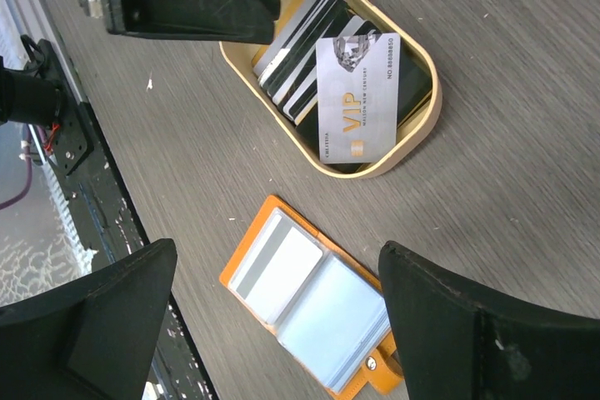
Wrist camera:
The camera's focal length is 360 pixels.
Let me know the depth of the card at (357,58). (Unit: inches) 9 in
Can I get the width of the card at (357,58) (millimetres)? 54 mm
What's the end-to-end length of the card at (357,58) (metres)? 0.08 m
